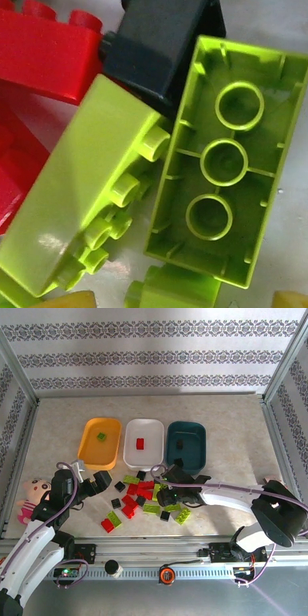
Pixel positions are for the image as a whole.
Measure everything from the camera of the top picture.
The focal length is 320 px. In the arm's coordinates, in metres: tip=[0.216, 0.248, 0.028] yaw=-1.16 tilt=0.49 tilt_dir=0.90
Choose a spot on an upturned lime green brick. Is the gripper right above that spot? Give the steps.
Upturned lime green brick: at (227, 161)
Where the gripper would land: (184, 306)
Gap right in the image ≈ 0.012 m
Gap up in the image ≈ 0.044 m
Image right, in the arm's axes = (cos(yaw), sin(yaw)) = (cos(-1.16), sin(-1.16)) = (0.399, -0.917)
Image up, in the arm's axes = (-sin(yaw), cos(yaw)) = (0.917, 0.399)
Move = gap right × image right + gap up × image up = 0.012 × (0.399, -0.917) + 0.044 × (0.917, 0.399) = (0.045, 0.007) m
New position = tip + move = (0.216, 0.248) + (0.045, 0.007) = (0.261, 0.255) m
Length of the move = √(0.045² + 0.007²) = 0.046 m
Lined up (within 0.02 m)? 0.046 ≥ 0.02, so no
